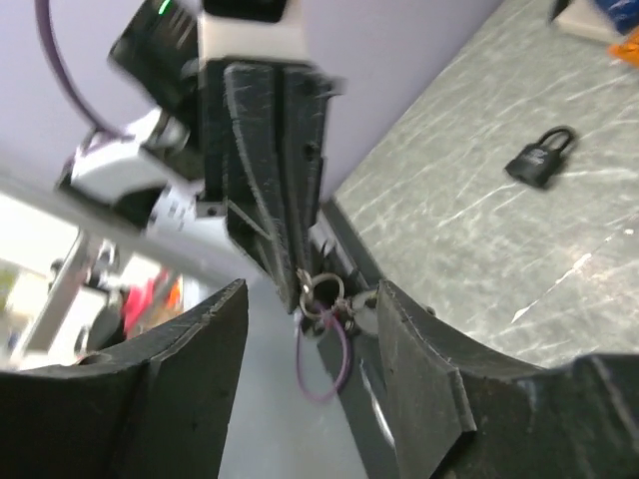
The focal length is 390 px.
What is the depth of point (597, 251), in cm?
42.0
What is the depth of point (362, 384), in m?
0.564
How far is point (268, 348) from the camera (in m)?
0.778
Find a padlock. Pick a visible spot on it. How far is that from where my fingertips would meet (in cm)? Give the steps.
Where the fingertips would meet: at (312, 286), depth ≈ 14.9 cm
Padlock: at (540, 160), depth ≈ 49.8 cm
Forward = object depth - fingertip depth = 49.8 - 14.9 = 34.9 cm
Right of the fingertips ≈ 27.8 cm
Down from the fingertips ≈ -11.7 cm
Straight-line distance = sqrt(forward^2 + right^2 + down^2) = sqrt(34.9^2 + 27.8^2 + (-11.7)^2) = 46.1 cm
